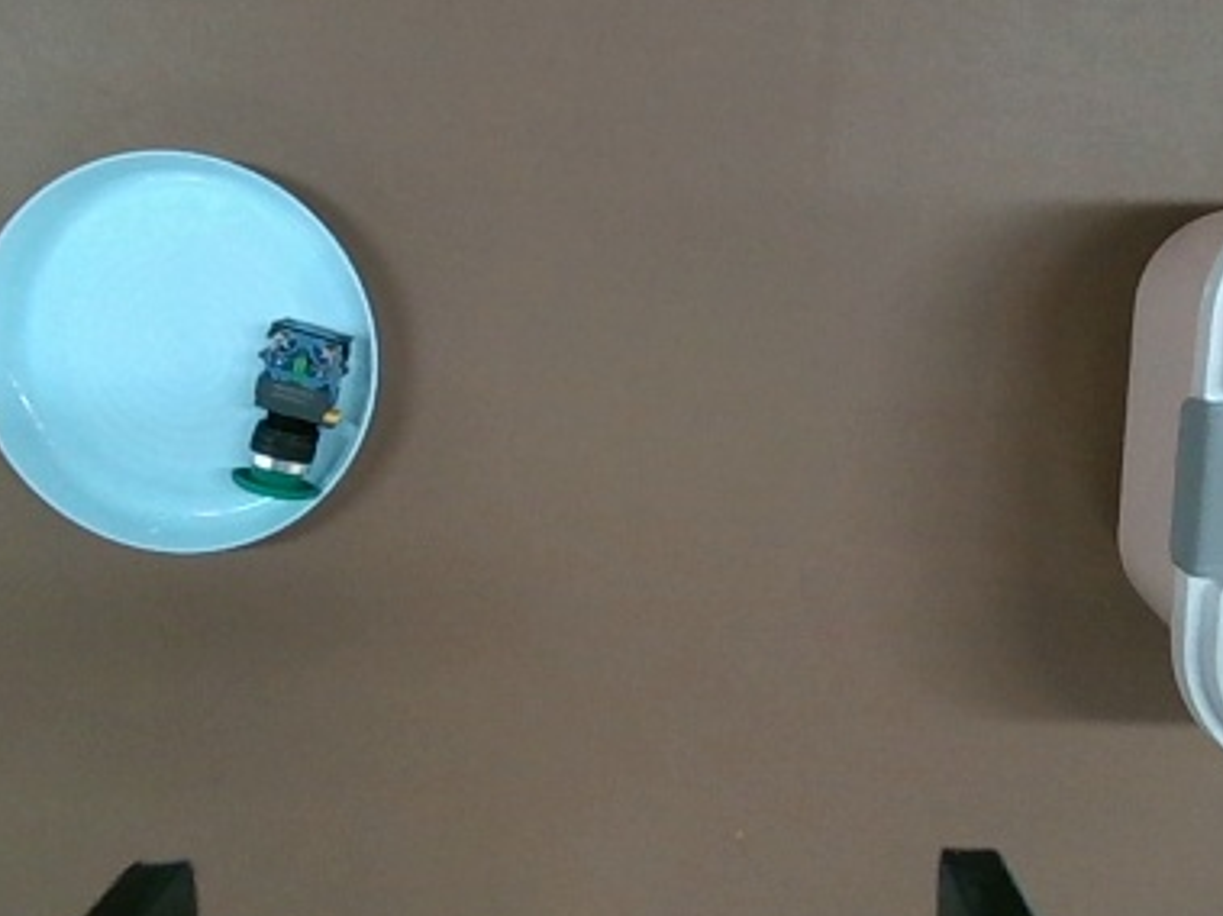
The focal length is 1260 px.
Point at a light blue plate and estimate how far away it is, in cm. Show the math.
Pixel: (133, 291)
Endpoints: (172, 153), (172, 549)
Span in the image = 549 - 153 = 396 px
Actual span ≈ 18.4 cm
Depth = focal length × actual span / span in the image = 1260 × 18.4 / 396 = 58.5 cm
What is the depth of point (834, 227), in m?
0.579
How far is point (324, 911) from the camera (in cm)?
63.5
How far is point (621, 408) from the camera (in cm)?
59.3
